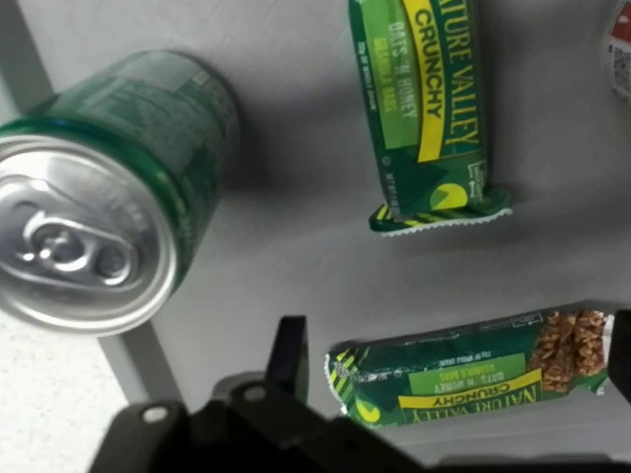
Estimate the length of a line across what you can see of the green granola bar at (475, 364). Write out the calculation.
Actual size ≈ 4.3 cm
Edge pixels: (469, 324), (483, 411)
Size in pixels = √((483 − 469)² + (411 − 324)²) = 88 px
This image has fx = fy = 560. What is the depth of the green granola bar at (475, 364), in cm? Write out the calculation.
Depth = focal length × actual size / size in pixels = 560 × 4.3 / 88 = 27.4 cm
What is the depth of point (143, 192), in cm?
13.0
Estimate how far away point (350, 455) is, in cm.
8.8
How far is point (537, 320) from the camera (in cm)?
26.0
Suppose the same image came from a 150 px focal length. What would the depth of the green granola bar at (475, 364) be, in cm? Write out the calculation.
Depth = focal length × actual size / size in pixels = 150 × 4.3 / 88 = 7.3 cm
